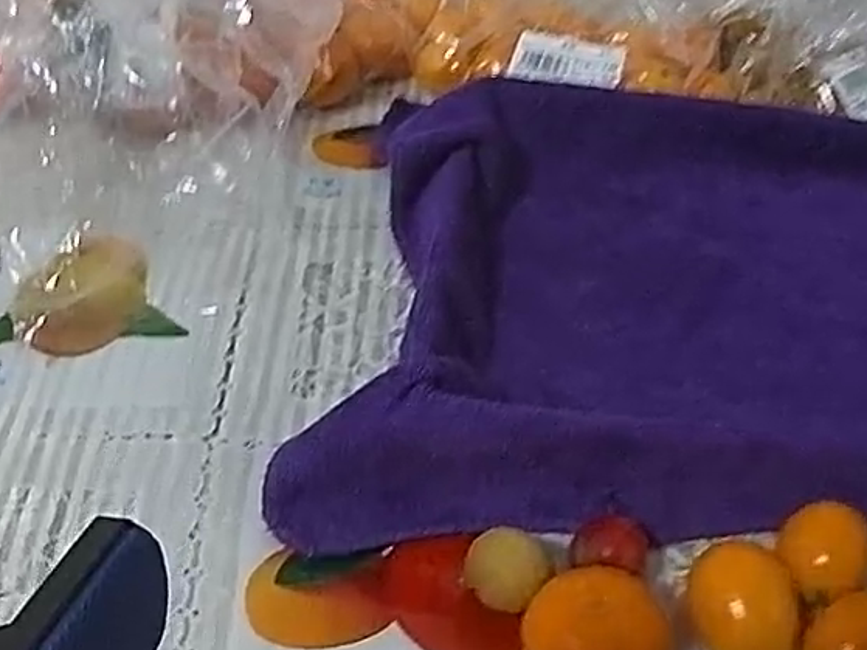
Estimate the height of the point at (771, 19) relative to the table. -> Approximately 4.7cm.
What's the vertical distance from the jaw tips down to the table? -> Approximately 14.1cm.
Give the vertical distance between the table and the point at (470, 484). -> Approximately 1.7cm.
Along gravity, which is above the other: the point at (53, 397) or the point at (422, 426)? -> The point at (422, 426).
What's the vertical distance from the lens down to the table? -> Approximately 25.0cm.
